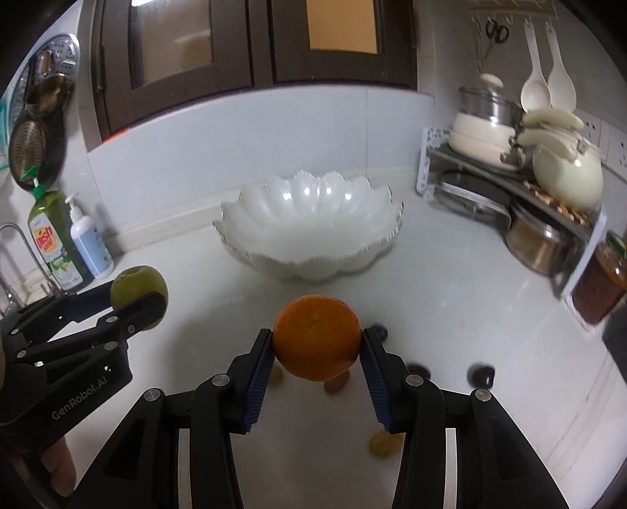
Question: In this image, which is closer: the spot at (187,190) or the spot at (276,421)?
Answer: the spot at (276,421)

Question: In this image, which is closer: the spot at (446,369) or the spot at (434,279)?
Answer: the spot at (446,369)

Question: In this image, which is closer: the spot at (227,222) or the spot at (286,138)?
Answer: the spot at (227,222)

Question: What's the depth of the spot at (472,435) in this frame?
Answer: 4.6 centimetres

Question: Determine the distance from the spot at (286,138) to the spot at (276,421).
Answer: 45.5 centimetres

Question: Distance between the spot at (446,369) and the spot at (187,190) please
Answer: 51.7 centimetres

